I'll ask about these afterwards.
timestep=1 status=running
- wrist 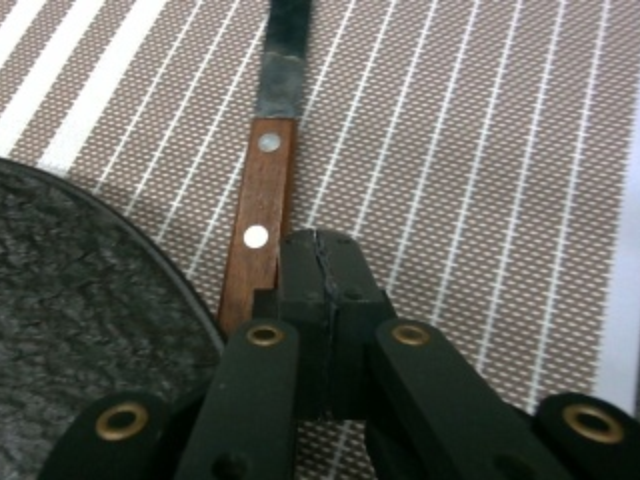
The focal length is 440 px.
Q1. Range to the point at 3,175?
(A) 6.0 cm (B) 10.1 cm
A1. (B) 10.1 cm

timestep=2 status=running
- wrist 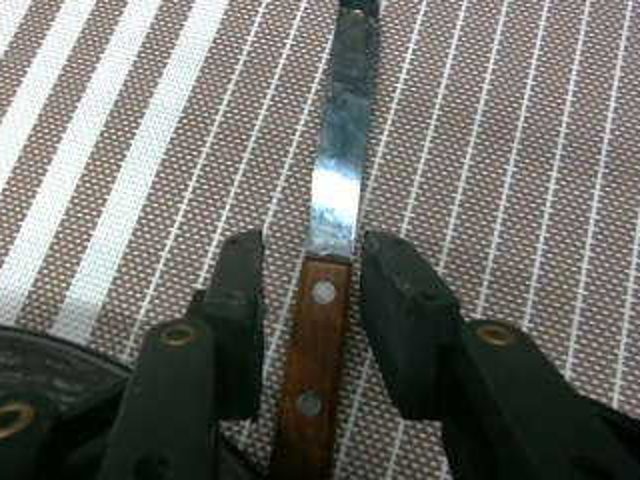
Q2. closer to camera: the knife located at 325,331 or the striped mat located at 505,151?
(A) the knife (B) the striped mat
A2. (A) the knife

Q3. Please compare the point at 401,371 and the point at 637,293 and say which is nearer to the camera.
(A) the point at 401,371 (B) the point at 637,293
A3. (A) the point at 401,371

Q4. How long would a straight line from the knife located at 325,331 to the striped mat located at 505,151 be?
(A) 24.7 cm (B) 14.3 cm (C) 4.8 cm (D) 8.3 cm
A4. (D) 8.3 cm

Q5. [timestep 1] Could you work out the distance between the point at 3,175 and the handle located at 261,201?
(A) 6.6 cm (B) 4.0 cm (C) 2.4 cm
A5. (A) 6.6 cm

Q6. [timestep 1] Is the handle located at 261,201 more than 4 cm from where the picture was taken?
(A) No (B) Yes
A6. (B) Yes

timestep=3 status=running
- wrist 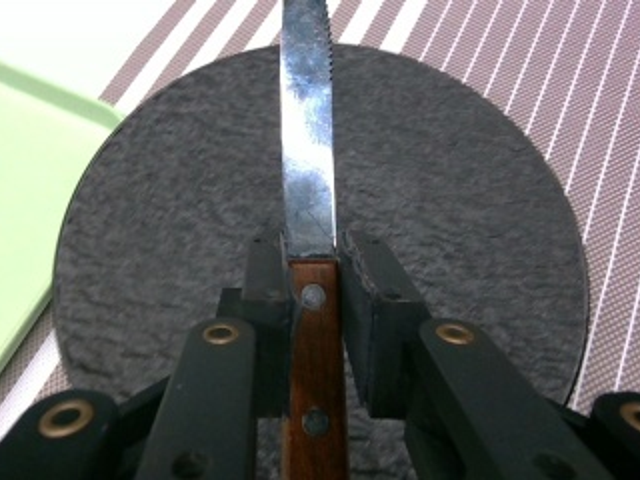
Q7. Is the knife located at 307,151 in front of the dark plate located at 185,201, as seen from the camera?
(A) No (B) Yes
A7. (B) Yes

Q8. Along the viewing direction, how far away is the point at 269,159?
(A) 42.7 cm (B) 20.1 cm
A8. (B) 20.1 cm

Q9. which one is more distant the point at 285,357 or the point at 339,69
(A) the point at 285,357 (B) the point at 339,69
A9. (B) the point at 339,69

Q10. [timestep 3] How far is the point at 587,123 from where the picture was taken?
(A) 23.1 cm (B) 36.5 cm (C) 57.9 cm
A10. (A) 23.1 cm

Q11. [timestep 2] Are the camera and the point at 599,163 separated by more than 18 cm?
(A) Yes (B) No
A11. (B) No

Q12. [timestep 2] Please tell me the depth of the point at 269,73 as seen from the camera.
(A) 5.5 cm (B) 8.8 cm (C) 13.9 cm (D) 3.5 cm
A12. (C) 13.9 cm

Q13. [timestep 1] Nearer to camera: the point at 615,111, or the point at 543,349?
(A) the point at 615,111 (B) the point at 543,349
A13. (B) the point at 543,349

